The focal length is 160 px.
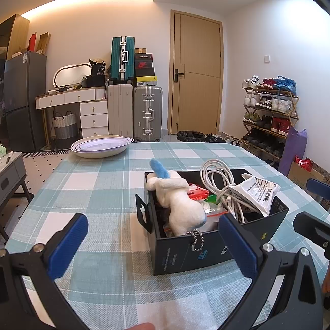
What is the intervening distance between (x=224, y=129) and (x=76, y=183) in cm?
260.2

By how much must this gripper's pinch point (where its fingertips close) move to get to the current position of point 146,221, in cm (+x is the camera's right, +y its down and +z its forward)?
(-1.1, 2.7, 4.1)

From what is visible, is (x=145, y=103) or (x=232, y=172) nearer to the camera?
(x=232, y=172)

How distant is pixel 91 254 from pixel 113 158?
317 millimetres

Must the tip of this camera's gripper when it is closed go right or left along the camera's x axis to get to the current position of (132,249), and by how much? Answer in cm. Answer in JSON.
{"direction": "left", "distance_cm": 3.2}

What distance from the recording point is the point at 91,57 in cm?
164.7

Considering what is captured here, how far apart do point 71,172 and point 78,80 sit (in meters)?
1.84

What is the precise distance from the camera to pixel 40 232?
167 millimetres

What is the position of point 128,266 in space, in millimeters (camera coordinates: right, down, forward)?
(-41, 121, 155)

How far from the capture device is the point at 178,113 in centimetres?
237.9

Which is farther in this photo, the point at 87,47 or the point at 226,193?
the point at 87,47

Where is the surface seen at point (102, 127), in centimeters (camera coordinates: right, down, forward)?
(-75.3, -46.5, 175.6)

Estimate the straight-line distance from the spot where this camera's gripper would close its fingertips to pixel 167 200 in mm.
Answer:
38

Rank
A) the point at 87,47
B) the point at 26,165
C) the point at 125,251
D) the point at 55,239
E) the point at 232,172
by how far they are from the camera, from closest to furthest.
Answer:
the point at 55,239
the point at 125,251
the point at 232,172
the point at 26,165
the point at 87,47

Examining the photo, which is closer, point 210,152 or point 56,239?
point 56,239

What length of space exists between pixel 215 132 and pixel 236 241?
2784 millimetres

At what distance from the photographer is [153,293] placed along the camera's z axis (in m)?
0.12

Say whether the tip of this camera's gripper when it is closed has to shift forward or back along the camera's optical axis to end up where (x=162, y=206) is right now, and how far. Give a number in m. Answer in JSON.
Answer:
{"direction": "forward", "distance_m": 0.043}

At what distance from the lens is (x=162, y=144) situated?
585 mm

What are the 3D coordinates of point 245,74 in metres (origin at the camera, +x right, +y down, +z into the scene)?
(1.187, -1.306, 1.755)

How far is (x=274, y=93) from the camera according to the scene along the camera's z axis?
117.7 cm

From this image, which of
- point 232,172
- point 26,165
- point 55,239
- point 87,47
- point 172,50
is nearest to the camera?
point 55,239

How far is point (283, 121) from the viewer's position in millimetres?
1119

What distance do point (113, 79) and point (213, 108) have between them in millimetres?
1679

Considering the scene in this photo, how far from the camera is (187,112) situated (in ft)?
7.88

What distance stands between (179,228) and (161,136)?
229.9 centimetres

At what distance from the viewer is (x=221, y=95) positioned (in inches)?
92.88
